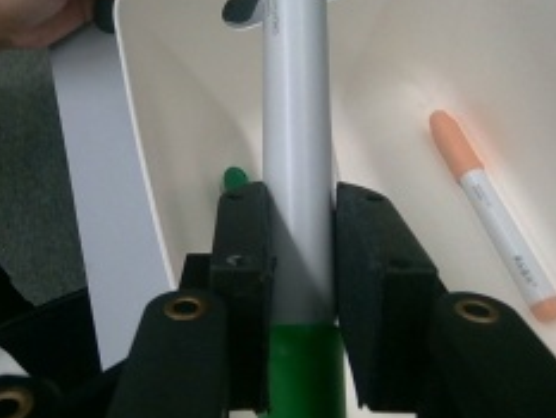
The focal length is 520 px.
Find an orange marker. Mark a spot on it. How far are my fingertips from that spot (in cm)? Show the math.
Where the fingertips would meet: pixel (288, 216), depth ≈ 11.2 cm
Orange marker: pixel (495, 213), depth ≈ 28.5 cm
Forward = object depth - fingertip depth = 28.5 - 11.2 = 17.3 cm
Right of the fingertips ≈ 12.8 cm
Down from the fingertips ≈ 0.9 cm
Distance = sqrt(forward^2 + right^2 + down^2) = sqrt(17.3^2 + 12.8^2 + 0.9^2) = 21.5 cm
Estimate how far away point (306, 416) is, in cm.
8.6
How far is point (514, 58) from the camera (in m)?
0.263
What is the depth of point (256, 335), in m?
0.074
